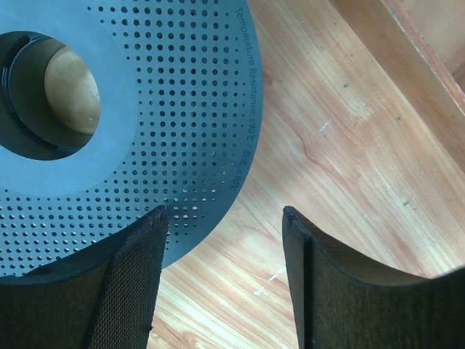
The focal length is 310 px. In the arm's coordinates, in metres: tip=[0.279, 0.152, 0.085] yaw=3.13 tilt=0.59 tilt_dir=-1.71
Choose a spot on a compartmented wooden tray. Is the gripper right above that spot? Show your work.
Compartmented wooden tray: pixel (460, 50)
Spot straight below the gripper: (224, 203)
Gap right in the picture: about 0.156 m
Gap up in the picture: about 0.081 m
Picture right, in the arm's axes = (cos(yaw), sin(yaw)) = (cos(3.13), sin(3.13)) = (-1.000, 0.012)
Picture up, in the arm's axes = (-sin(yaw), cos(yaw)) = (-0.012, -1.000)
Move = gap right * picture right + gap up * picture up = 0.156 * (-1.000, 0.012) + 0.081 * (-0.012, -1.000) = (-0.157, -0.079) m
New position = tip + move = (0.279, 0.152) + (-0.157, -0.079) = (0.122, 0.073) m
Length of the move = sqrt((-0.157)^2 + (-0.079)^2) = 0.176 m
Lined up (within 0.02 m)? 0.176 >= 0.02, so no
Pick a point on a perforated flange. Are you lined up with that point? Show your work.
Perforated flange: pixel (11, 227)
Spot straight below the gripper: (224, 203)
Gap right in the picture: about -0.106 m
Gap up in the picture: about -0.008 m
Picture right, in the arm's axes = (cos(yaw), sin(yaw)) = (cos(3.13), sin(3.13)) = (-1.000, 0.012)
Picture up, in the arm's axes = (-sin(yaw), cos(yaw)) = (-0.012, -1.000)
Move = gap right * picture right + gap up * picture up = -0.106 * (-1.000, 0.012) + (-0.008) * (-0.012, -1.000) = (0.106, 0.007) m
New position = tip + move = (0.279, 0.152) + (0.106, 0.007) = (0.385, 0.159) m
Length of the move = sqrt(0.106^2 + 0.007^2) = 0.106 m
Lined up (within 0.02 m)? 0.106 >= 0.02, so no
